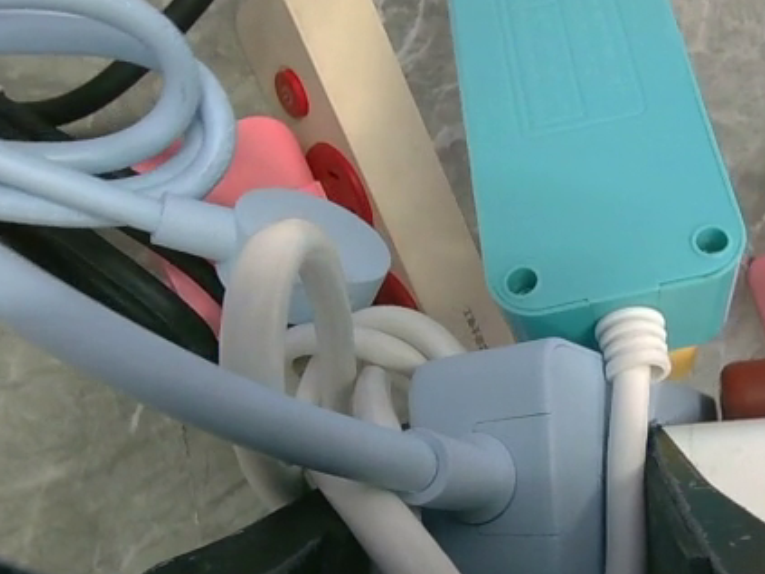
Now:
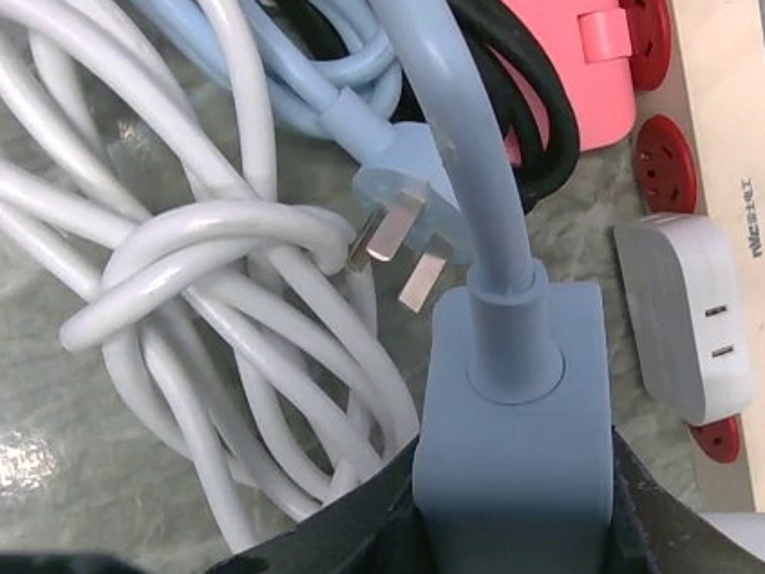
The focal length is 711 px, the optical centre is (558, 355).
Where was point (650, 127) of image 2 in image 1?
hidden
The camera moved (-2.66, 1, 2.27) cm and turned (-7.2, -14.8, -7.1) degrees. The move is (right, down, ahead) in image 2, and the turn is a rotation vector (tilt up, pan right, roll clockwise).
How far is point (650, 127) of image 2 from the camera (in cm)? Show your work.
Same point in image 1: hidden, so can't triangulate
Estimated depth ≈ 23.0 cm
